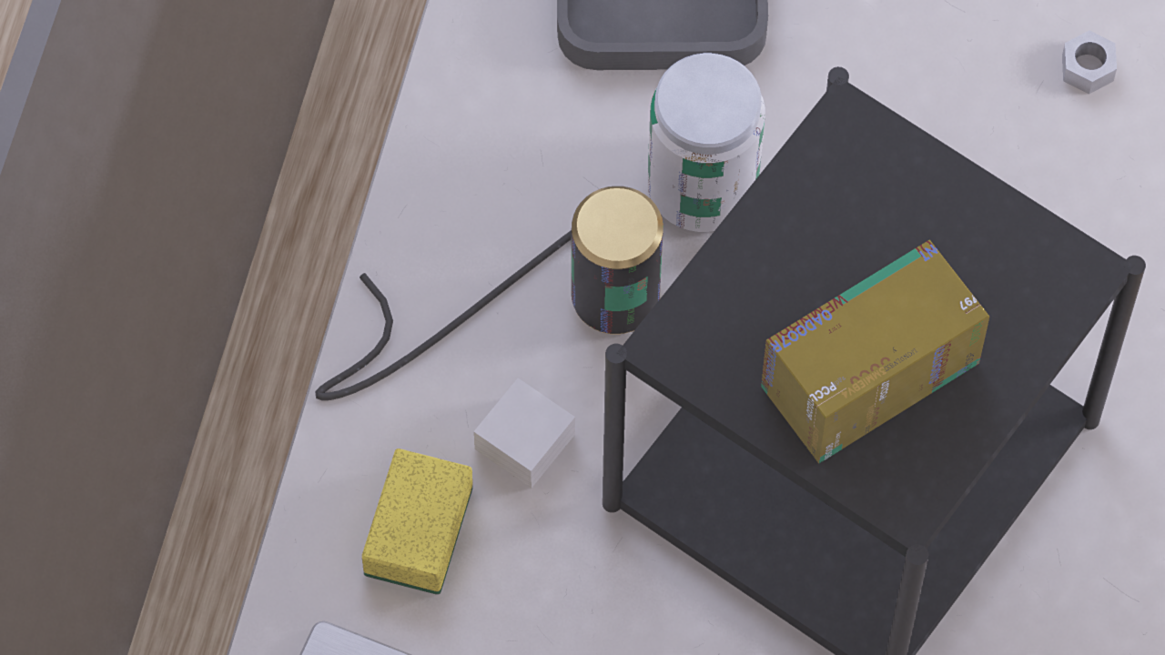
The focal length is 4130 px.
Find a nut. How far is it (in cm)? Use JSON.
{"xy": [1094, 49], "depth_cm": 315.0}
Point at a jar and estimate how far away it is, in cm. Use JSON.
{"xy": [704, 140], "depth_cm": 297.0}
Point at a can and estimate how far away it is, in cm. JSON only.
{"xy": [615, 258], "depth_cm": 295.1}
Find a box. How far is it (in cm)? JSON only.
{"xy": [874, 351], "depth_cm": 267.9}
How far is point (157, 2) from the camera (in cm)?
327.5
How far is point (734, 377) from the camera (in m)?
2.755
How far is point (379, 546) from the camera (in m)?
2.950
